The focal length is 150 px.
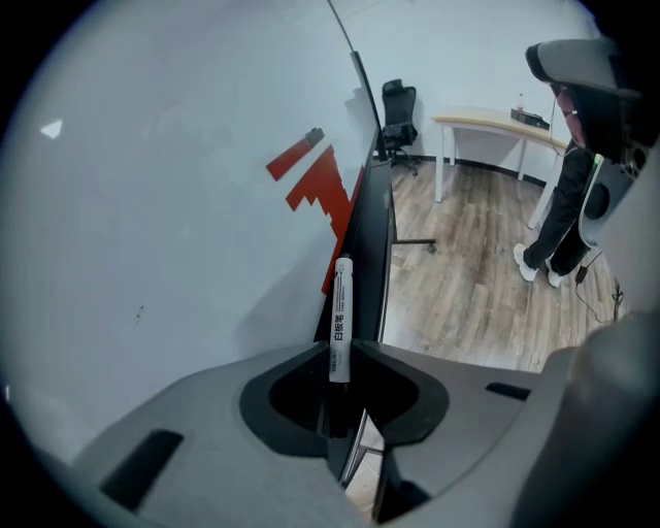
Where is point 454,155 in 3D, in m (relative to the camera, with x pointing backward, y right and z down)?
(-1.313, 1.383, -1.245)

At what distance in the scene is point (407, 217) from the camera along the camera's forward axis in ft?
4.12

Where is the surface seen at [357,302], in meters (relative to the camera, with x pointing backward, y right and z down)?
(-0.131, 0.020, 0.034)

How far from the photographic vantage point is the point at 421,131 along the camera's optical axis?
1.35 meters

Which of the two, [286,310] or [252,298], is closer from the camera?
[252,298]

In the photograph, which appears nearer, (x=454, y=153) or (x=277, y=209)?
(x=277, y=209)

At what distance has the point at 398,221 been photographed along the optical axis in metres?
1.27

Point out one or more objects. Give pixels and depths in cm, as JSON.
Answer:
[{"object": "black tray", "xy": [372, 223], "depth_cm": 17.8}, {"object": "whiteboard marker", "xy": [339, 316], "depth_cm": 11.1}]

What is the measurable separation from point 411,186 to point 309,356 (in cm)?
182.2

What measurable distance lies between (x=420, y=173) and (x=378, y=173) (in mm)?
1782

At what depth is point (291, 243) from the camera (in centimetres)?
9.3

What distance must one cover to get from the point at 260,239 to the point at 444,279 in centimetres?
111.3

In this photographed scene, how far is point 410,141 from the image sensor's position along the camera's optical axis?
1.31 m

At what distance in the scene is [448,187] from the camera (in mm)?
1272

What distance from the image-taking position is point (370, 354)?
0.266 feet

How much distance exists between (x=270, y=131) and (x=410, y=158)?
2.28 m

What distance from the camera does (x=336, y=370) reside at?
0.321ft

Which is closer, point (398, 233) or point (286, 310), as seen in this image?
point (286, 310)
